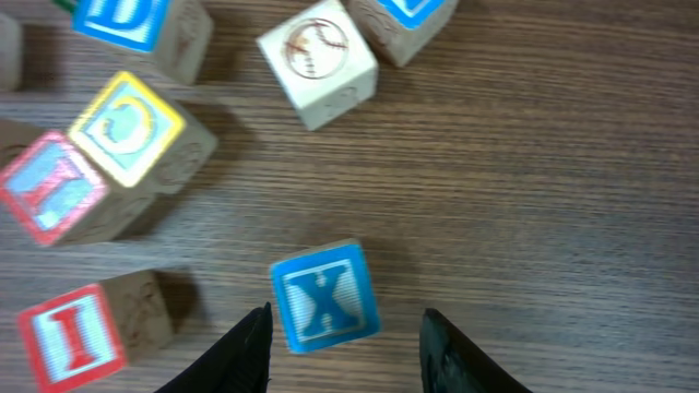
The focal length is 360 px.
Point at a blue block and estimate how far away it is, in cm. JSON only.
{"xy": [122, 22], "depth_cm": 11.7}
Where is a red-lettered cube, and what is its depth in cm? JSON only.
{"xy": [98, 326], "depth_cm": 11.2}
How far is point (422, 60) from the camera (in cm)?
14.4
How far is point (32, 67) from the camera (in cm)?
14.9
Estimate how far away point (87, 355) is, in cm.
11.2
